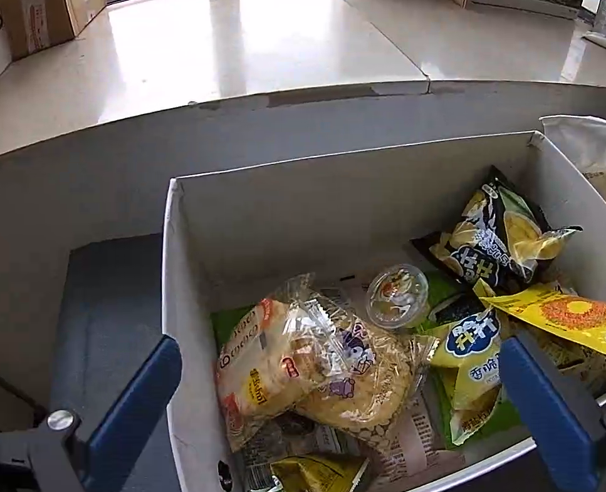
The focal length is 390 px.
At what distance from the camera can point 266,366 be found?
0.203 metres

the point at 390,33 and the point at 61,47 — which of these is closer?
the point at 390,33

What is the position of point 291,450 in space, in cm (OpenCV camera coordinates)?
(-1.0, 12.8, 21.8)

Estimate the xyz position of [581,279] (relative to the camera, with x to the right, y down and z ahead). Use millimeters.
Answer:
(212, 29, 239)

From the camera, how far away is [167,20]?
45.5 cm

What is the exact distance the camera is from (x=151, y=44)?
0.388 metres

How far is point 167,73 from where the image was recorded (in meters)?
0.326

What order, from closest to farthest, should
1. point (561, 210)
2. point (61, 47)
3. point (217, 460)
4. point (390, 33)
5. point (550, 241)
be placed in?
1. point (217, 460)
2. point (550, 241)
3. point (561, 210)
4. point (390, 33)
5. point (61, 47)

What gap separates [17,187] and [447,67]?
42.7cm

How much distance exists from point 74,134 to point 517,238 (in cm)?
36.0

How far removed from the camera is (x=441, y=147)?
25.9 cm

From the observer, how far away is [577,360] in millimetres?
199

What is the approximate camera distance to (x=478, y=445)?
0.220m

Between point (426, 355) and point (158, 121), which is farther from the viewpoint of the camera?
point (158, 121)

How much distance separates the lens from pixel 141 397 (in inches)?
3.39

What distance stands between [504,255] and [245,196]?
0.183 metres

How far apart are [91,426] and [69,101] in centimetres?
35.3
